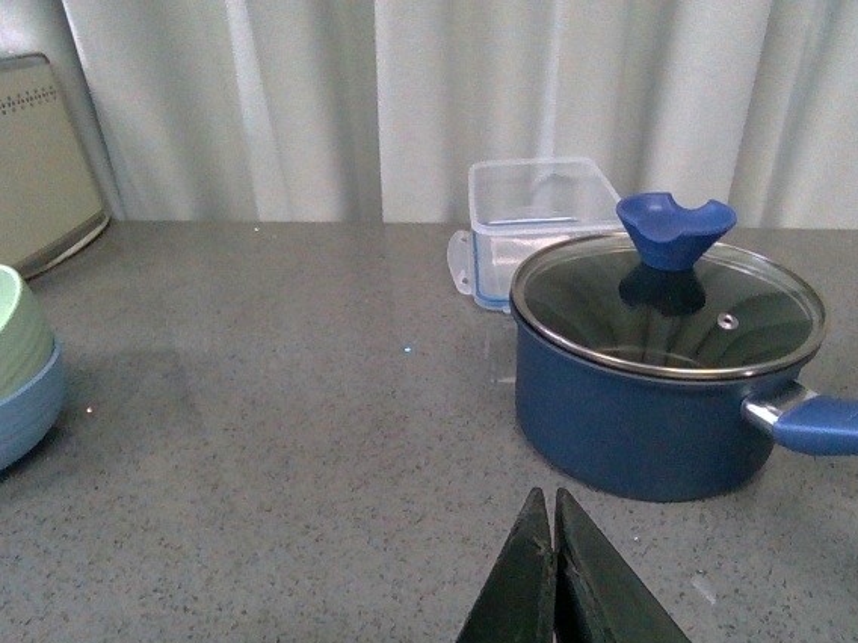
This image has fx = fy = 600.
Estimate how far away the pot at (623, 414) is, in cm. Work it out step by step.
True span ≈ 14.4 cm
Opposite edges: (733, 212), (742, 483)
Apparent span = √((742 - 733)² + (483 - 212)²) = 271 px
Depth = focal length × true span / apparent span = 600 × 14.4 / 271 = 31.9 cm
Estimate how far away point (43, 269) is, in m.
0.574
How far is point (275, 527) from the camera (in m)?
0.311
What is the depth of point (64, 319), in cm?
50.7
